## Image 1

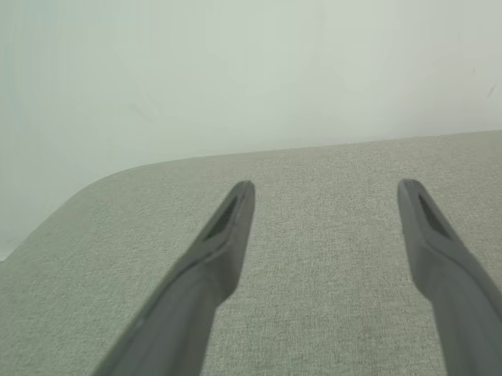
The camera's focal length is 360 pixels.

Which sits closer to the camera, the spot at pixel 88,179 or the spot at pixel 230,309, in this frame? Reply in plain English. The closer one is the spot at pixel 230,309.
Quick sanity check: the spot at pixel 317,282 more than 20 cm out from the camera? Yes
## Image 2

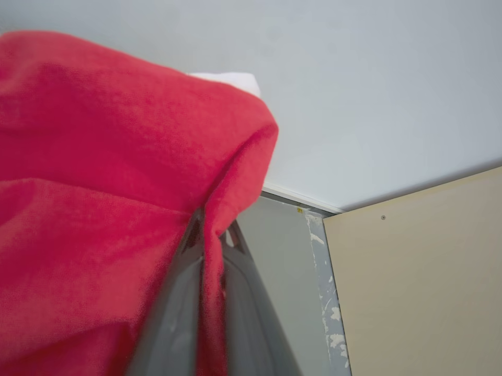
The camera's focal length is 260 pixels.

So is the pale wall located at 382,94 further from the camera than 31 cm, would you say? Yes
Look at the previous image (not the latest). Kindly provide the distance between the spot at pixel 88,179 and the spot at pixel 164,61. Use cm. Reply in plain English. Best guess: 29.7 cm.
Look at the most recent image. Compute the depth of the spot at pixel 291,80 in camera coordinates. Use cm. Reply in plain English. It's 38.9 cm away.
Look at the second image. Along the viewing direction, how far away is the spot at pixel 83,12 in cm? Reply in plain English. Maybe 27.6 cm.
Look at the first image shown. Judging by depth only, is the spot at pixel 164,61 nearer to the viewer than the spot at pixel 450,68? No
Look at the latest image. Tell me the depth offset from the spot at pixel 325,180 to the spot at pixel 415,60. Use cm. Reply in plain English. Roughly -23.2 cm.
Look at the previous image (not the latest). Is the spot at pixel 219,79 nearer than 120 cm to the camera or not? Yes
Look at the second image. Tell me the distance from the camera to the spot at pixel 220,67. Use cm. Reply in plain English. It's roughly 35.7 cm from the lens.
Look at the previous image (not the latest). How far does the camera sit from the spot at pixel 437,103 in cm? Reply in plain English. It's roughly 54.7 cm from the lens.
